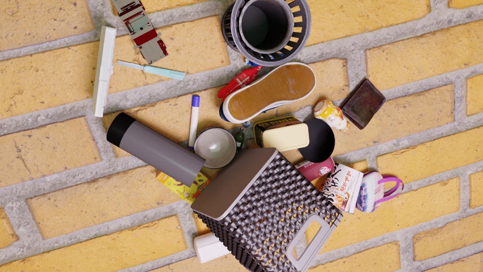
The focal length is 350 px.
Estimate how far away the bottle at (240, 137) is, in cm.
93.6
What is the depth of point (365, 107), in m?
0.995
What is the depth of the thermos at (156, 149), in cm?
87.3
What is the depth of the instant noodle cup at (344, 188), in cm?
102.9
